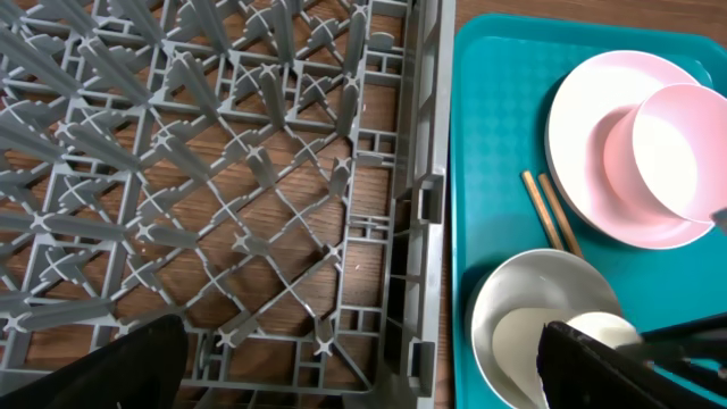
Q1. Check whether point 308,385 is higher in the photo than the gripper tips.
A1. No.

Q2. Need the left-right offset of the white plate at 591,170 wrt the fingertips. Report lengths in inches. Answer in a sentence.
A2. Lining my fingers up with the white plate at 591,170 takes a sideways move of 8.1 in to the right.

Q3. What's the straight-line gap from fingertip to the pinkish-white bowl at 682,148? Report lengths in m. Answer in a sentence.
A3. The pinkish-white bowl at 682,148 sits 0.409 m from the gripper's fingertips.

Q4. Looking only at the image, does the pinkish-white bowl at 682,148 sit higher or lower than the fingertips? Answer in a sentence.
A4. The pinkish-white bowl at 682,148 is higher in the image.

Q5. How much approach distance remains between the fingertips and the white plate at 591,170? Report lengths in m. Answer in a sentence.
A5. In the pointing direction, the distance still to close between the jaws and the white plate at 591,170 is 0.244 m.

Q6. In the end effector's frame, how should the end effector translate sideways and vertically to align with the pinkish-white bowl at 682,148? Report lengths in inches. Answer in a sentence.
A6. Aligning the claw with the pinkish-white bowl at 682,148 in the end effector's frame takes 12.0 in to the right and 1.3 in down.

